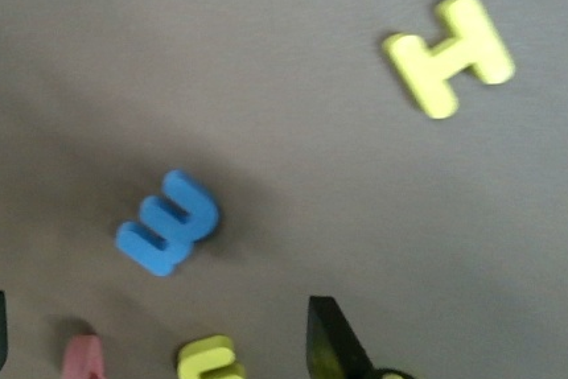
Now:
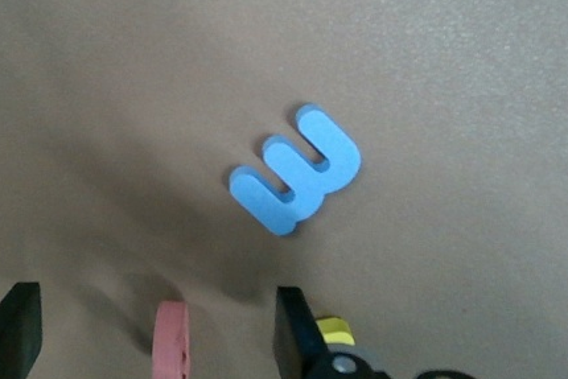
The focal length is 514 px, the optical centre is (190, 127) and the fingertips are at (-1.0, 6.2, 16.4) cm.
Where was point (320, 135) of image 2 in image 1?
[181, 195]
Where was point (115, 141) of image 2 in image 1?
[22, 208]
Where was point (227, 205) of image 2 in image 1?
[117, 254]
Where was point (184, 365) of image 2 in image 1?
out of view
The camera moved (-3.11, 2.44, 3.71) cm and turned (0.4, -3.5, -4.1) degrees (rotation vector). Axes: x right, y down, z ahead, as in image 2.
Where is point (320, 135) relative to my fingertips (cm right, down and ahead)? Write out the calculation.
In image 1: (181, 195)
Lens distortion: small
Without the rotation = (181, 195) rotated by (-0.4, 3.5, 4.1) degrees = (207, 199)
Parallax in x = 207 − 320 = -113 px
Pixels from centre = 207 − 190 = 17 px
Depth = (focal length × move right − pixels from centre × move ahead) / parallax = (514 × (-3.11) − 17 × 3.71) / (-113) = (-1598.54 − 63.07) / (-113) = -1661.61 / (-113) = 14.7 cm
Right of the camera = (x − centre x) × depth / focal length = (320 − 190) × 14.7 / 514 = 3.7 cm
Down from the camera = (y − centre y) × depth / focal length = (135 − 127) × 14.7 / 514 = 0.2 cm
From the fingertips = (right, down, depth) − fingertips = (3.7, 0.2, 14.7) − (-1.0, 6.2, 16.4) = (4.7, -6.0, -1.7) cm
Between the fingers? no
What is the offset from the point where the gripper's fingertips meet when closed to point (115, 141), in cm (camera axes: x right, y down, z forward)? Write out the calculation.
In image 1: (22, 208)
Lens distortion: small
Without the rotation = (22, 208) rotated by (-0.4, 3.5, 4.1) degrees = (51, 199)
Parallax in x = 51 − 115 = -64 px
Pixels from centre = 51 − 190 = -139 px
Depth = (focal length × move right − pixels from centre × move ahead) / parallax = (514 × (-3.11) − (-139) × 3.71) / (-64) = (-1598.54 − (-515.69)) / (-64) = -1082.85 / (-64) = 16.9 cm
Right of the camera = (x − centre x) × depth / focal length = (115 − 190) × 16.9 / 514 = -2.5 cm
Down from the camera = (y − centre y) × depth / focal length = (141 − 127) × 16.9 / 514 = 0.5 cm
From the fingertips = (right, down, depth) − fingertips = (-2.5, 0.5, 16.9) − (-1.0, 6.2, 16.4) = (-1.5, -5.7, 0.5) cm
Between the fingers? no
